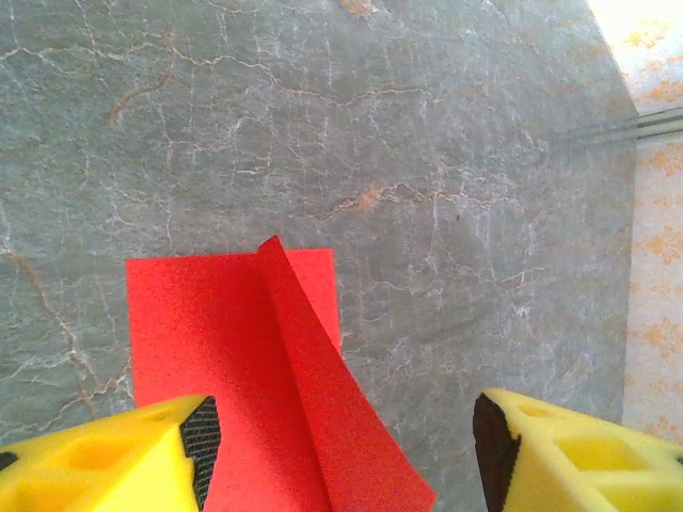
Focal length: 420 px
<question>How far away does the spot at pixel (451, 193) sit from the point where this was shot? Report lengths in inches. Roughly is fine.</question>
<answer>Depth: 11 in.</answer>
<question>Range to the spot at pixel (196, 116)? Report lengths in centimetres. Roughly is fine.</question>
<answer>Maybe 16 cm.</answer>
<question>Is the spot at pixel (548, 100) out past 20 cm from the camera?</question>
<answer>yes</answer>
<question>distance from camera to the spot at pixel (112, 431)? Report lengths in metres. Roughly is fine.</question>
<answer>Around 0.07 m.</answer>
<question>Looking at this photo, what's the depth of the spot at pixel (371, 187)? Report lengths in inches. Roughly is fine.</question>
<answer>The camera is 9 in from the spot at pixel (371, 187).</answer>
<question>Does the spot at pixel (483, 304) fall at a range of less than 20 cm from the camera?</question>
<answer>no</answer>
